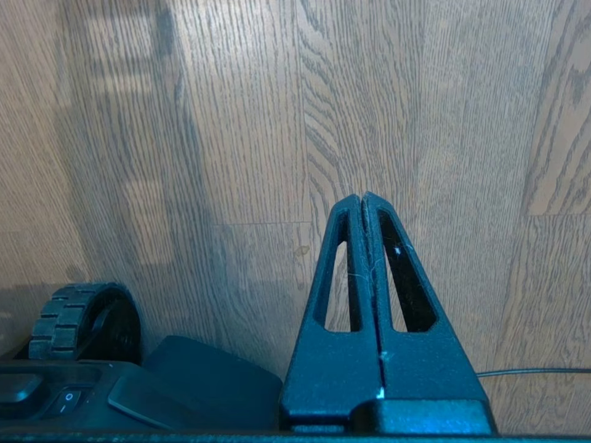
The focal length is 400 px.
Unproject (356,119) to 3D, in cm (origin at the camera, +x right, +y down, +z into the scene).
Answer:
(6.7, -11.2, 43.1)

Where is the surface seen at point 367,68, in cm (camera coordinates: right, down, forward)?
(7.6, -15.9, 40.9)

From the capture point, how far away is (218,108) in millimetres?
448

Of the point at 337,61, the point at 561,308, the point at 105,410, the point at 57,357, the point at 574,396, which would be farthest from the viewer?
the point at 574,396

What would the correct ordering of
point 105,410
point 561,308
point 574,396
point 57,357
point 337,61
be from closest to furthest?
1. point 105,410
2. point 337,61
3. point 57,357
4. point 561,308
5. point 574,396

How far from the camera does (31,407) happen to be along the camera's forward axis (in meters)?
0.361

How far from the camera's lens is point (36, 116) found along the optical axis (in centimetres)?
47.7

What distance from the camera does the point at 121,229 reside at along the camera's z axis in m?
0.529

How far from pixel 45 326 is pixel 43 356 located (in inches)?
1.26

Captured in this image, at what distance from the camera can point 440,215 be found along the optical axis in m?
0.462

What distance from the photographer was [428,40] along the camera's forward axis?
0.389 meters

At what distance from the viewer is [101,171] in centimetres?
49.8

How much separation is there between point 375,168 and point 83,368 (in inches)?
14.09

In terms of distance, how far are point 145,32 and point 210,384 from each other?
39.3 centimetres

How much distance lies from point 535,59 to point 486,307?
0.303 metres

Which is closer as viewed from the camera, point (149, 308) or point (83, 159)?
point (83, 159)

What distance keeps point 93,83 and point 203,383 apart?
35.8 cm

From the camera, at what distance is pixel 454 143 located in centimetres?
42.6

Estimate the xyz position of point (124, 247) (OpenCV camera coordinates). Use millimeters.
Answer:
(-222, 34, 540)

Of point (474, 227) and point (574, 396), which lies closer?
point (474, 227)

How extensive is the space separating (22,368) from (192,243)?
0.211 metres

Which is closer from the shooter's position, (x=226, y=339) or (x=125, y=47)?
(x=125, y=47)

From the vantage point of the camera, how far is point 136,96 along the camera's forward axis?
45.4cm
